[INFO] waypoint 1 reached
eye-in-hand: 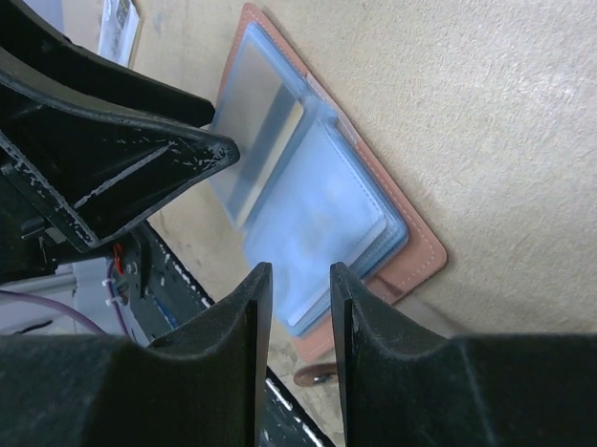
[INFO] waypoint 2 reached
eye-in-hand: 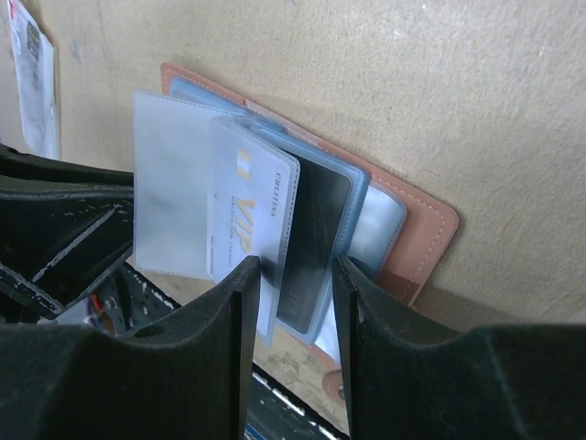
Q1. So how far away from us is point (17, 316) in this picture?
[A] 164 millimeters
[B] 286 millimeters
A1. A

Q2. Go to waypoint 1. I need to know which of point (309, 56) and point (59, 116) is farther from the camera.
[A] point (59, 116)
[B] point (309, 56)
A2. B

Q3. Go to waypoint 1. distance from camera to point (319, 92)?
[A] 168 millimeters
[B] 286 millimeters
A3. A

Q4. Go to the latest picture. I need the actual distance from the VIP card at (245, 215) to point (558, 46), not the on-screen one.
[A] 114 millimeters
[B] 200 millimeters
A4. A

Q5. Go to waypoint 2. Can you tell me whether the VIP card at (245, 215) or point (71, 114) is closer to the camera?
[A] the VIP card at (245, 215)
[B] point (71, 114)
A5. A

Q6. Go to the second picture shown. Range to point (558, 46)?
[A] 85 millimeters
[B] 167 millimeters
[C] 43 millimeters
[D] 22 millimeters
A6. A

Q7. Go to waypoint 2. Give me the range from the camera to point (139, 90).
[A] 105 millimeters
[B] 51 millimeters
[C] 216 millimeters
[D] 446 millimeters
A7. C

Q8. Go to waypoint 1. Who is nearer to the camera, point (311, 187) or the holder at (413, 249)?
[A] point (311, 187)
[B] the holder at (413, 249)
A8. B

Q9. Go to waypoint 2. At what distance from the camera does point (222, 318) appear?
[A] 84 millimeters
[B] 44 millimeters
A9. A

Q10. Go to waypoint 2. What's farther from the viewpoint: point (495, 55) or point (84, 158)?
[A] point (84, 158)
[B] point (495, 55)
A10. A

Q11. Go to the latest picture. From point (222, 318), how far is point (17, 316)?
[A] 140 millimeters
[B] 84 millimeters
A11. A

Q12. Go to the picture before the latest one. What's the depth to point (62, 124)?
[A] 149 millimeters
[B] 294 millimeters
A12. A

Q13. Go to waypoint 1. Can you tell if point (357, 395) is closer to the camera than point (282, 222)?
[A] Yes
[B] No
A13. A

